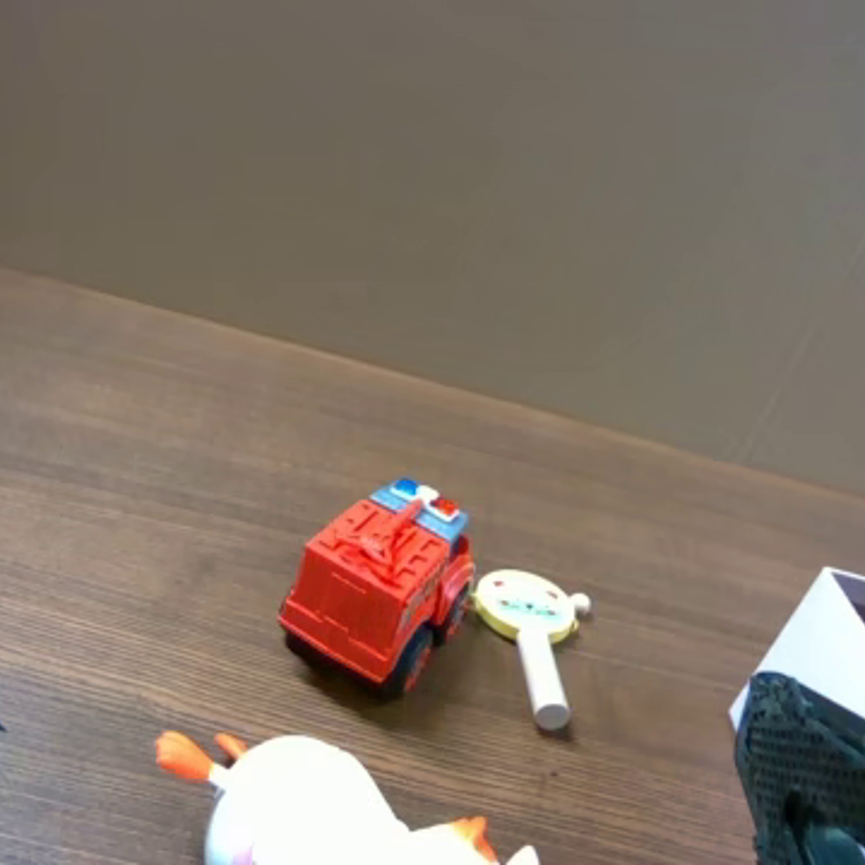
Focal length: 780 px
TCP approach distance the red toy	7in
